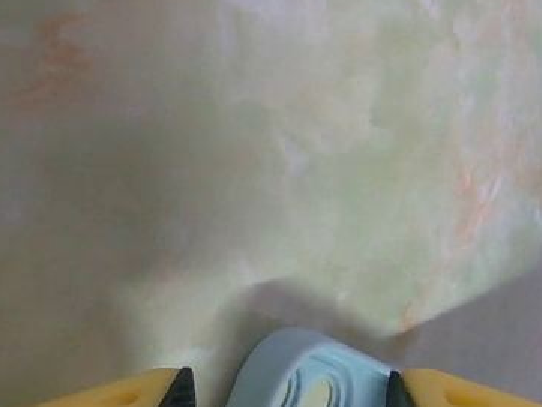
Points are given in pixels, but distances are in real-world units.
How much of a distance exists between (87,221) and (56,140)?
1.3 cm

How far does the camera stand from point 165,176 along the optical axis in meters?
0.100

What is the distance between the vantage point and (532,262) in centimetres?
24.5

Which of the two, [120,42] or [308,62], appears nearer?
[120,42]

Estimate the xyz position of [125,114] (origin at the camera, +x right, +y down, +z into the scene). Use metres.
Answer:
(-0.023, -0.014, 0.093)

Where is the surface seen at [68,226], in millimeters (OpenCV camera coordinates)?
(-30, 3, 88)

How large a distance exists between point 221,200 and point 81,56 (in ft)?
0.121

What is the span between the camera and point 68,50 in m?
0.084

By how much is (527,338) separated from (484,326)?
51 mm

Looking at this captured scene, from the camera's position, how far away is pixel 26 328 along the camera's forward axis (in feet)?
0.280

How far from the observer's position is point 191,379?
0.314 feet

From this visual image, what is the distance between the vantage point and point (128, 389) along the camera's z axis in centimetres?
8.3

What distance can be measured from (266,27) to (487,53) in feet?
0.341

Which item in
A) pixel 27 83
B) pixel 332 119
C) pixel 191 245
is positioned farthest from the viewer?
pixel 332 119

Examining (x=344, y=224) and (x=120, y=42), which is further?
(x=344, y=224)

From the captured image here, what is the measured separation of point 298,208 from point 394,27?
0.055 meters

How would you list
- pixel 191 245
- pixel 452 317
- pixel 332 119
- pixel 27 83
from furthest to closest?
pixel 452 317 → pixel 332 119 → pixel 191 245 → pixel 27 83

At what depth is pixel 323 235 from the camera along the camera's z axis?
0.135 m

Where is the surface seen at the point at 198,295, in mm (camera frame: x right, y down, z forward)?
(-13, 17, 109)

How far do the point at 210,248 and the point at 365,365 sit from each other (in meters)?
0.054

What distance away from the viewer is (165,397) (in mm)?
80

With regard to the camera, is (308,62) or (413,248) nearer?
(308,62)

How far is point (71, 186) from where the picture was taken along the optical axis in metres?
0.088
